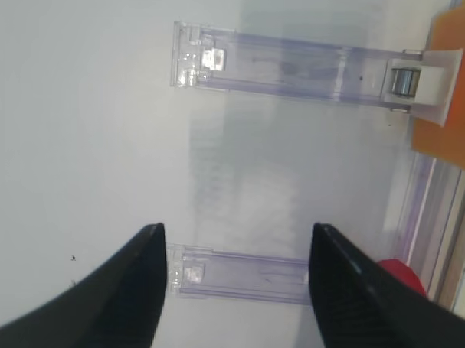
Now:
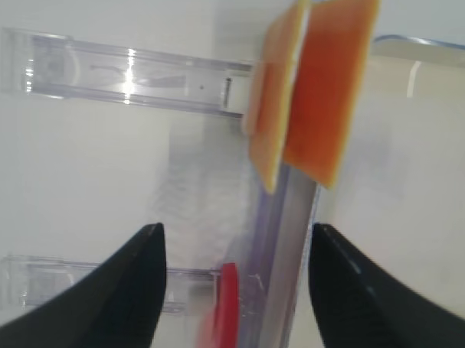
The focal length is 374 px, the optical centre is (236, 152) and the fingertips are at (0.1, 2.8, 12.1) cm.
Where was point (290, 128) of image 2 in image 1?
out of view
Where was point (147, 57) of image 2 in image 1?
[308, 49]
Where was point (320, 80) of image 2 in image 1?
out of view
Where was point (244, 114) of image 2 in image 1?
[436, 105]
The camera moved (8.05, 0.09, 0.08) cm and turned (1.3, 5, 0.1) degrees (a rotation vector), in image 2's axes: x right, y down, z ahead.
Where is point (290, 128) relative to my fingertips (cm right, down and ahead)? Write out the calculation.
Same point in image 1: out of view, so can't triangulate
Estimated depth ≈ 20.5 cm
Right of the camera = (x - centre x) * depth / focal length = (290 - 236) * 20.5 / 374 = 3.0 cm
Down from the camera = (y - centre y) * depth / focal length = (128 - 152) * 20.5 / 374 = -1.3 cm
From the fingertips = (right, down, depth) - fingertips = (3.0, -1.3, 20.5) - (0.1, 2.8, 12.1) = (2.9, -4.1, 8.4) cm
Would the fingertips close on that exact spot? no
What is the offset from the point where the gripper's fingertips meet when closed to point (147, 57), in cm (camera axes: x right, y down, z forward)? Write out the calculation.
Same point in image 1: (308, 49)
Lens distortion: small
Corrected for the turn = (308, 49) rotated by (-1.3, -5, -0.1) degrees = (274, 59)
Disparity in x = 274 - 147 = 127 px
Pixels from centre = 274 - 236 = 38 px
Depth = (focal length * move right - pixels from centre * move ahead) / disparity = (374 * 8.05 - 38 * 0.08) / 127 = (3010.7 - 3.04) / 127 = 3007.66 / 127 = 23.7 cm
Right of the camera = (x - centre x) * depth / focal length = (147 - 236) * 23.7 / 374 = -5.6 cm
Down from the camera = (y - centre y) * depth / focal length = (57 - 152) * 23.7 / 374 = -6.0 cm
From the fingertips = (right, down, depth) - fingertips = (-5.6, -6.0, 23.7) - (0.1, 2.8, 12.1) = (-5.7, -8.8, 11.6) cm
Would the fingertips close on that exact spot? no
